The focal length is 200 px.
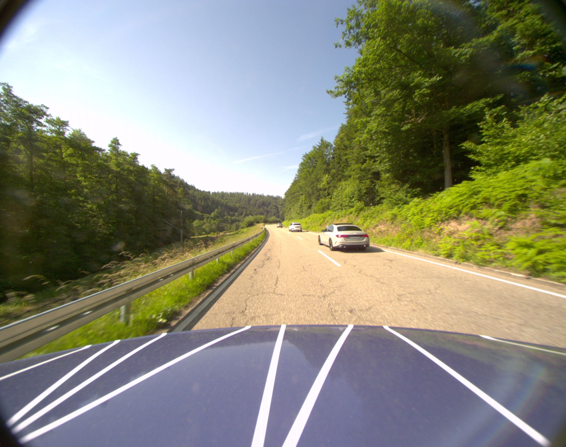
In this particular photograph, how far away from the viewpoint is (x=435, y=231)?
9.35 metres

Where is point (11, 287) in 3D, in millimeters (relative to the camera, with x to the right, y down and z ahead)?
(-32573, 7342, 23719)

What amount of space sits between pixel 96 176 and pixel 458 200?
56.4m

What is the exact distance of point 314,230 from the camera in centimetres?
3246

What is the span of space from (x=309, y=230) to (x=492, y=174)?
27524mm

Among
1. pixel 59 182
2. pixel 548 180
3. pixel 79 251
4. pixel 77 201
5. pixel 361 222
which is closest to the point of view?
pixel 548 180

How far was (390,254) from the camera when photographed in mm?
9932

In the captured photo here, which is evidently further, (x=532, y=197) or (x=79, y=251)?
(x=79, y=251)

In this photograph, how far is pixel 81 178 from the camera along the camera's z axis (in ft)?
114

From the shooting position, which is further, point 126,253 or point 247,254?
point 126,253

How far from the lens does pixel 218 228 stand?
78.1 metres

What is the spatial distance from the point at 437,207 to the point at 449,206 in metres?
1.45

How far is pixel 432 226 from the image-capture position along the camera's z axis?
32.1ft

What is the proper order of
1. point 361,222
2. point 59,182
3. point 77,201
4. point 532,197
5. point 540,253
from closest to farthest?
point 540,253, point 532,197, point 361,222, point 59,182, point 77,201

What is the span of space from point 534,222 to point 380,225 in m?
9.46

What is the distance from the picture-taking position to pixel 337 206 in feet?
102

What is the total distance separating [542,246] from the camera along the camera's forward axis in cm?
510

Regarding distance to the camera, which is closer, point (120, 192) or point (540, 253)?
point (540, 253)

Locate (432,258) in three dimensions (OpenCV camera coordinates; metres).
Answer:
(5.92, 1.31, 7.94)

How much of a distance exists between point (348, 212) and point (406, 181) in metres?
8.90

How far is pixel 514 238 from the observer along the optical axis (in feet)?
20.1

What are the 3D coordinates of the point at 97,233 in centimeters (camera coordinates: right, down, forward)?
(-3104, 126, 3307)

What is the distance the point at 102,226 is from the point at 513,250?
165 feet
